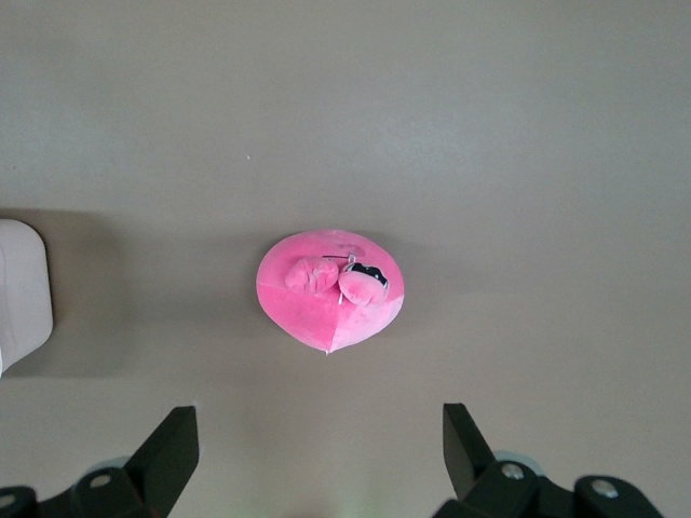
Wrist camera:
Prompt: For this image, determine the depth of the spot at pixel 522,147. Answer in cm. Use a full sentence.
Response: The range from the camera to the spot at pixel 522,147 is 58.0 centimetres.

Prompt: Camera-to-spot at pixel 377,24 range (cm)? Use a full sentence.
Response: Judging by eye, the spot at pixel 377,24 is 55.2 centimetres from the camera.

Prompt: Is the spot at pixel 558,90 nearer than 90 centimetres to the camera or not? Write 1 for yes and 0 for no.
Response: 1

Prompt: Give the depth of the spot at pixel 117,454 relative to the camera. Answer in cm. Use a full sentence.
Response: The camera's distance to the spot at pixel 117,454 comes out to 67.0 centimetres.

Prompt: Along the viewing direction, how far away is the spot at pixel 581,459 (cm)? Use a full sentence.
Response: From where the picture was taken, the spot at pixel 581,459 is about 66.6 centimetres away.

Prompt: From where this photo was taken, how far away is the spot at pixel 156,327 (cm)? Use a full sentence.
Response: In this image, the depth of the spot at pixel 156,327 is roughly 63.1 centimetres.

